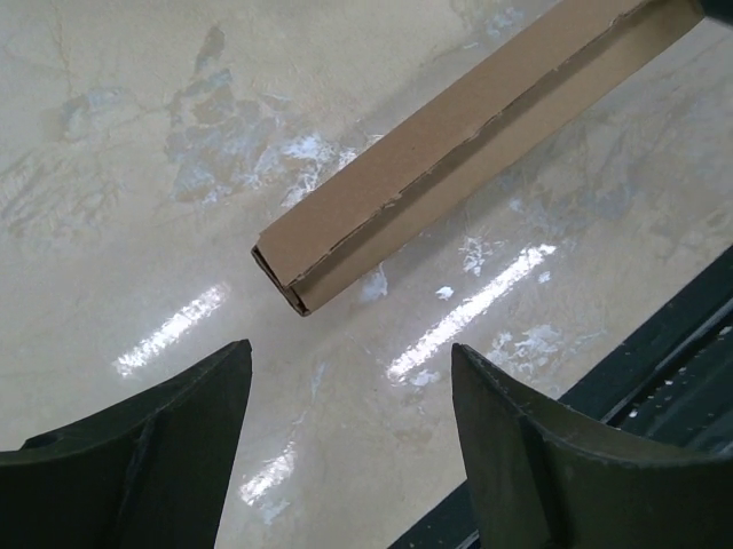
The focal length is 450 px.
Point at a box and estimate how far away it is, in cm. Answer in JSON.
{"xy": [586, 45], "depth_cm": 15.7}
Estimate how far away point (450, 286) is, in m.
0.300
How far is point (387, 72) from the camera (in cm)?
29.7
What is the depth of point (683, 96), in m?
0.315
